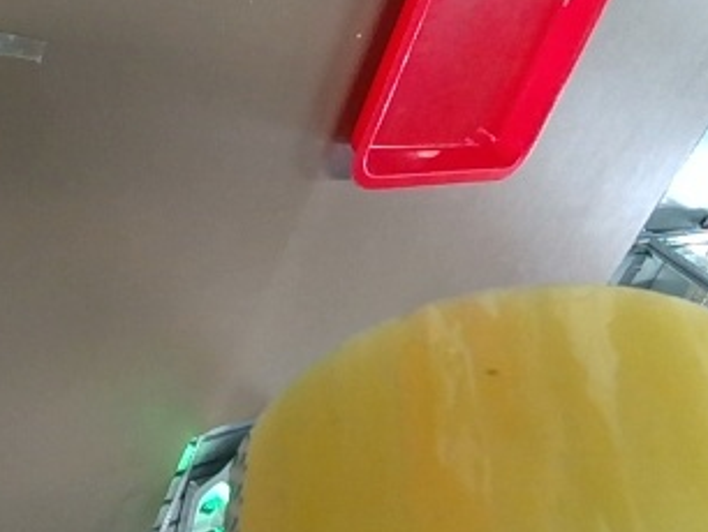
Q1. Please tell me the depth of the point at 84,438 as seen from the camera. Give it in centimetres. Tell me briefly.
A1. Along the camera's viewing axis, the point at 84,438 is 74.7 centimetres out.

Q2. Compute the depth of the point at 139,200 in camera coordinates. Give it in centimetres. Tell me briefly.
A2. The point at 139,200 sits 63.4 centimetres from the camera.

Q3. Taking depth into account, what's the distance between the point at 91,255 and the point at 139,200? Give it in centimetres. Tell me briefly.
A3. The straight-line distance between the point at 91,255 and the point at 139,200 is 5.2 centimetres.

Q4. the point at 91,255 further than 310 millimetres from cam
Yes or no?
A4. yes

